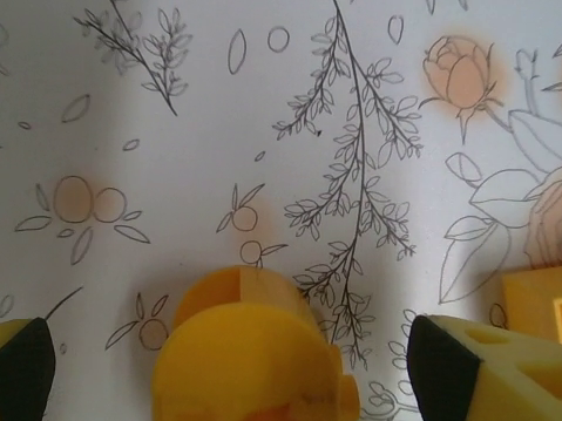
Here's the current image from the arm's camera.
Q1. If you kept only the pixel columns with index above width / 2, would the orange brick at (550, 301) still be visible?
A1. yes

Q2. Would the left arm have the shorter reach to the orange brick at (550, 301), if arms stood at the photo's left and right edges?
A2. no

